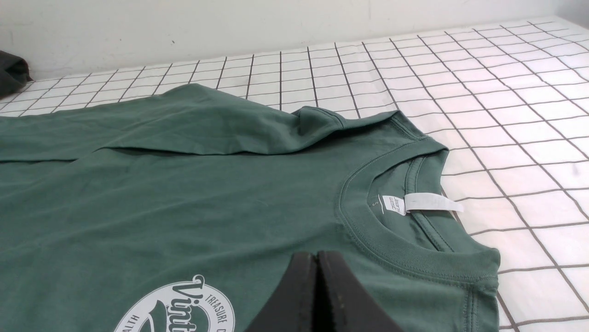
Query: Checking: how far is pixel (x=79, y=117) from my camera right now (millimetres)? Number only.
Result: 582
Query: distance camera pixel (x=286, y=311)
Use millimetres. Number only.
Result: 83
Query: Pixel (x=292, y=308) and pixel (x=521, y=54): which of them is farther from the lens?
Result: pixel (x=521, y=54)
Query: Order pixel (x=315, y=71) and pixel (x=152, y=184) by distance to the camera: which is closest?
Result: pixel (x=152, y=184)
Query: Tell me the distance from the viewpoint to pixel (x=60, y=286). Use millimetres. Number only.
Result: 327
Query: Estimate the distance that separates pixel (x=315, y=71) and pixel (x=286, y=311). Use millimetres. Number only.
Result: 607
